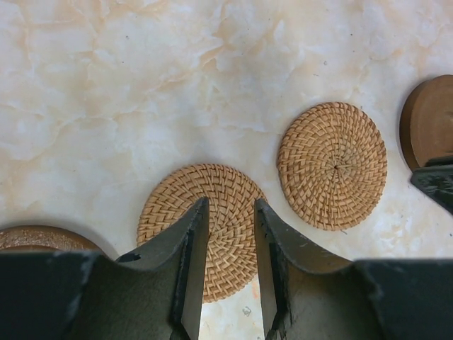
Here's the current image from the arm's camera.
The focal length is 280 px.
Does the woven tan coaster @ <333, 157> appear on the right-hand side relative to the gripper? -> Yes.
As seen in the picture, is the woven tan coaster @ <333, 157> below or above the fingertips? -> Above.
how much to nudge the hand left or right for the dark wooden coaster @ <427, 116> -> Right: 7.1 inches.
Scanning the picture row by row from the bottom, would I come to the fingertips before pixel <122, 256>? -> No.
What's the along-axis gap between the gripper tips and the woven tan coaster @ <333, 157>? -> About 2.9 inches.
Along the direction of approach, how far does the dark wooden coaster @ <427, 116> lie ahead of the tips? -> About 4.8 inches.
